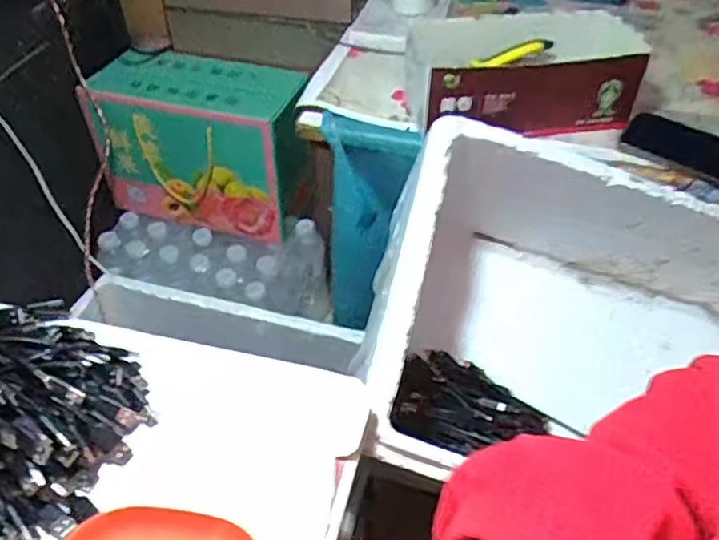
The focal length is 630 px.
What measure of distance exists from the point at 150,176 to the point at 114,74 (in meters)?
0.162

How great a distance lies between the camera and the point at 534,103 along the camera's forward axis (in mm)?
734

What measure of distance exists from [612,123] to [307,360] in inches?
20.63

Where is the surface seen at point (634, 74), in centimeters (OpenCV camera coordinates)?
(30.3, -21.5, 69.1)

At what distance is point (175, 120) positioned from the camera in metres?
0.927

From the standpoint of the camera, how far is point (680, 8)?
996 mm

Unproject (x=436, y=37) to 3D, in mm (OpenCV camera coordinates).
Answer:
(93, -279, 754)

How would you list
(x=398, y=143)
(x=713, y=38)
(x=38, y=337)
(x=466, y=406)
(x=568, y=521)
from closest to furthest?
(x=568, y=521)
(x=38, y=337)
(x=466, y=406)
(x=398, y=143)
(x=713, y=38)

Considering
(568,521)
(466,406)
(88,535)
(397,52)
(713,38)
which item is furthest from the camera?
(713,38)

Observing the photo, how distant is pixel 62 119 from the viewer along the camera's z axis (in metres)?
0.968

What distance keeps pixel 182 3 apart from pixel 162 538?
82.3 centimetres

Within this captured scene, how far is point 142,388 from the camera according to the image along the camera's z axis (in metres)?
0.502

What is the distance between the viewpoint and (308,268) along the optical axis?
1.140 meters

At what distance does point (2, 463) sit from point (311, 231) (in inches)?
28.72

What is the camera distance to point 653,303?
80.1cm

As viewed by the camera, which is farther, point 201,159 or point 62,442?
point 201,159

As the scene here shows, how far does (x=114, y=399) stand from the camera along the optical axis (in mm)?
478

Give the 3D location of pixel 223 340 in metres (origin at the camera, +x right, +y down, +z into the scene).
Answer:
(-0.206, 0.107, 0.951)

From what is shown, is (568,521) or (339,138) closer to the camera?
(568,521)

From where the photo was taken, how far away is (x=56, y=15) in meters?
0.878

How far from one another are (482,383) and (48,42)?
762 millimetres
